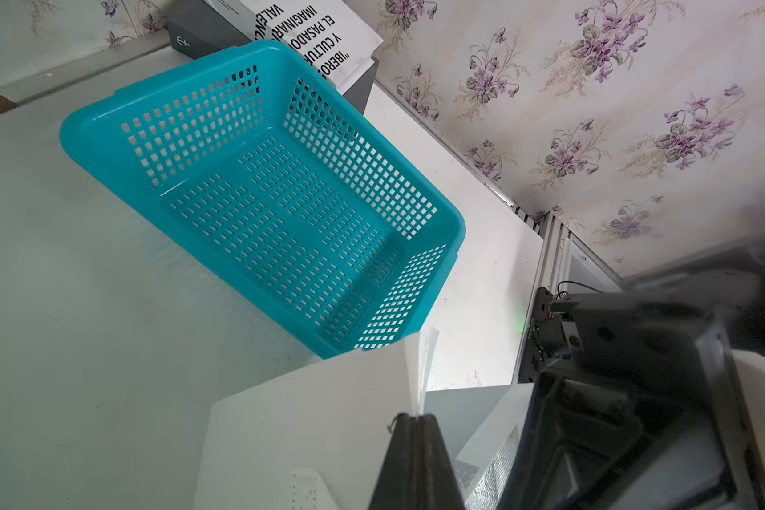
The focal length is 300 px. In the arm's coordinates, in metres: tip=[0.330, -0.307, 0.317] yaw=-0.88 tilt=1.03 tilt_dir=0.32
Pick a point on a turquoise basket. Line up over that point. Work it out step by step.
Turquoise basket: pixel (233, 147)
Spot straight below the gripper: (379, 426)
Error right in the image ≈ -0.115 m
Error up in the image ≈ 0.313 m
Image right, in the arm's axes = (cos(yaw), sin(yaw)) = (cos(-0.88), sin(-0.88)) = (0.637, -0.771)
Image up, in the arm's axes = (-sin(yaw), cos(yaw)) = (0.771, 0.637)
Move = error right * image right + error up * image up = -0.115 * (0.637, -0.771) + 0.313 * (0.771, 0.637) = (0.168, 0.288) m
Target = tip + move = (0.330, -0.307) + (0.168, 0.288) = (0.498, -0.019) m
Length of the move = sqrt(0.168^2 + 0.288^2) = 0.333 m
Already lined up (within 0.02 m)? 0.333 >= 0.02, so no
